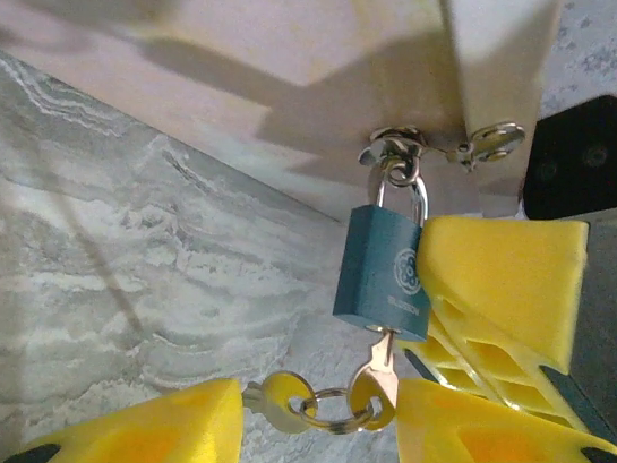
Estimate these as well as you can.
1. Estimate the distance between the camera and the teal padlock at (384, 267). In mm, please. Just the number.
94
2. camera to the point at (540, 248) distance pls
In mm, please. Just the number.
95
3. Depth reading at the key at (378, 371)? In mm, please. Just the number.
92
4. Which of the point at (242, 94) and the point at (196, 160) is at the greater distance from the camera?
point at (196, 160)
